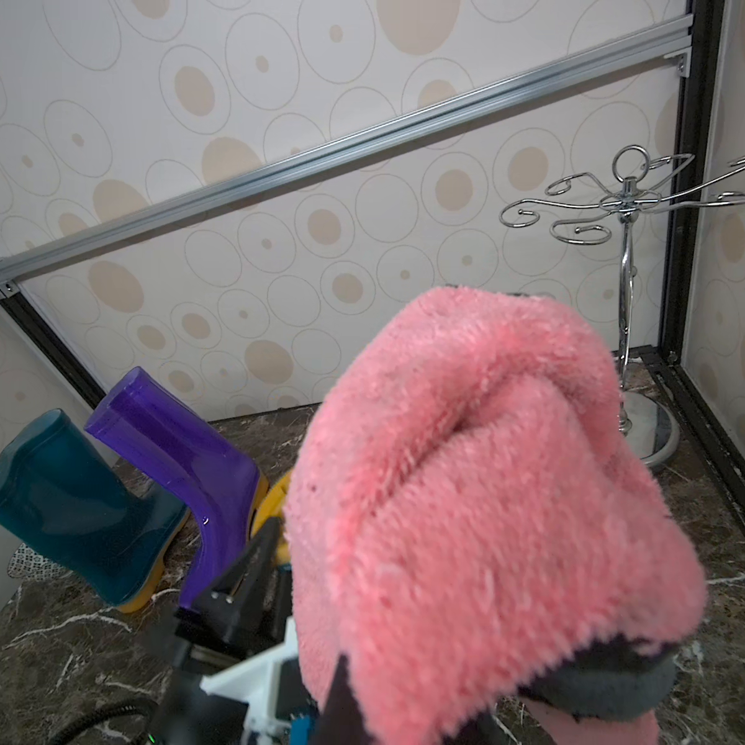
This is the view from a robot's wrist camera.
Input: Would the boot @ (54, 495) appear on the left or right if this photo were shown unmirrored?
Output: left
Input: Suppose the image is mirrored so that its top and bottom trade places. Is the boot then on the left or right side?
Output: left
